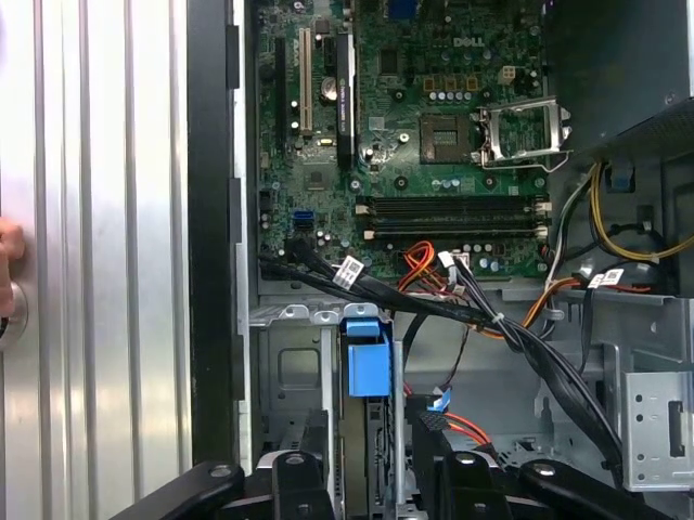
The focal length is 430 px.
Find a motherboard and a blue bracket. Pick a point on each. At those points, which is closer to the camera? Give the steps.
Motherboard: at (376, 87), depth ≈ 36.5 cm
Blue bracket: at (370, 358), depth ≈ 22.0 cm
Comparison: 22.0 < 36.5
Closer: blue bracket
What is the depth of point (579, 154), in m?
0.331
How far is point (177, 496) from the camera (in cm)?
9.4
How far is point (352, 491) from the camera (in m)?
0.223
